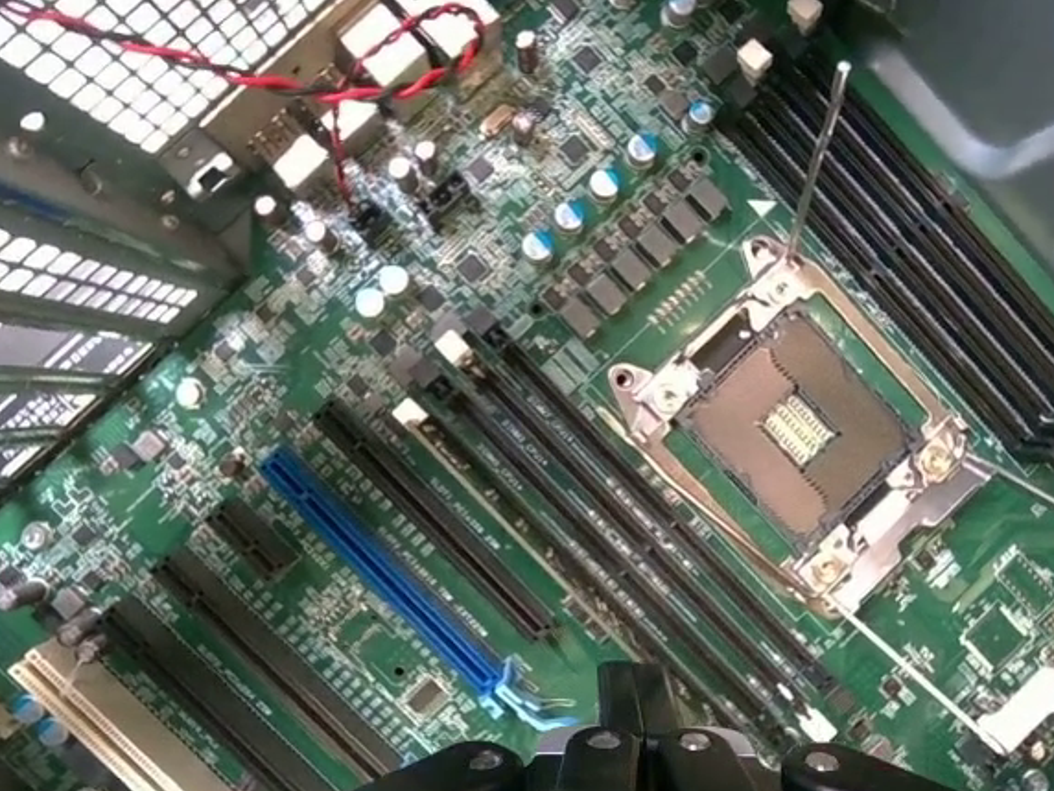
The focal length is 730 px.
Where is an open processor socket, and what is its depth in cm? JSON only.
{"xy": [796, 410], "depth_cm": 22.0}
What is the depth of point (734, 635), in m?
0.216
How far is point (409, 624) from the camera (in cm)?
21.4
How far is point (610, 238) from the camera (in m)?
0.216
